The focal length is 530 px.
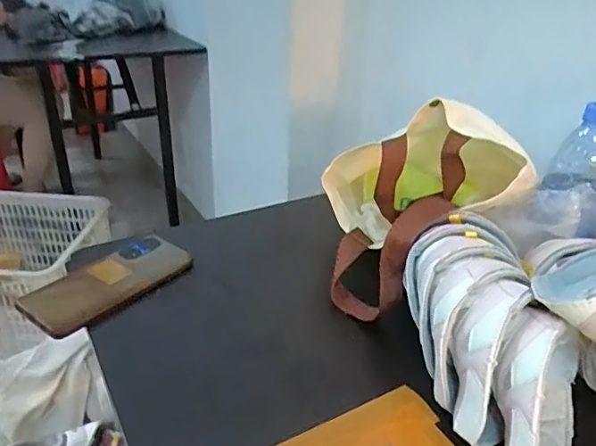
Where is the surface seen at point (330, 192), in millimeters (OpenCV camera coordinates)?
(36, -34, 575)

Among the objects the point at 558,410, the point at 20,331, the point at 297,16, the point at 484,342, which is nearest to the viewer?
the point at 484,342

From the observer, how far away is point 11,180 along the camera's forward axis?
2347 mm

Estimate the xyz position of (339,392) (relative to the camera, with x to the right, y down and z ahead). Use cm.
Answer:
(3.9, 16.0, 49.7)

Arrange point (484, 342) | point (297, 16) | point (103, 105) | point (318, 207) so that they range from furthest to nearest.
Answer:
point (103, 105), point (297, 16), point (318, 207), point (484, 342)

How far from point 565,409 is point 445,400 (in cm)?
9.5

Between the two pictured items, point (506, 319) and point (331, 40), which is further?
point (331, 40)

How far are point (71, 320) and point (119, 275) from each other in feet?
0.228

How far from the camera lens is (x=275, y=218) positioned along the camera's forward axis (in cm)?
70.2

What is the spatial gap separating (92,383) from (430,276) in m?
0.829

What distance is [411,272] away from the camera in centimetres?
46.0

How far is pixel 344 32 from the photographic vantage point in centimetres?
106.5

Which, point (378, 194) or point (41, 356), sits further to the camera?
point (41, 356)

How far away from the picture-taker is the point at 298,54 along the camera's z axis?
1061 mm

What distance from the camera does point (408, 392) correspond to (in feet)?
1.438

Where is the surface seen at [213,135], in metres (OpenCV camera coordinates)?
(-0.274, -0.285, 1.711)

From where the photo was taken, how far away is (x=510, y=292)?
388 mm

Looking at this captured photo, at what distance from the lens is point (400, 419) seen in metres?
0.416

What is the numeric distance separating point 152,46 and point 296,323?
1.047 meters

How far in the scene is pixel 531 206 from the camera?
0.535 metres

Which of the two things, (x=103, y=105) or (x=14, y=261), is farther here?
(x=103, y=105)

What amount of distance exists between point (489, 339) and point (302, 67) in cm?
84.5

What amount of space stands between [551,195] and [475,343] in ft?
0.709
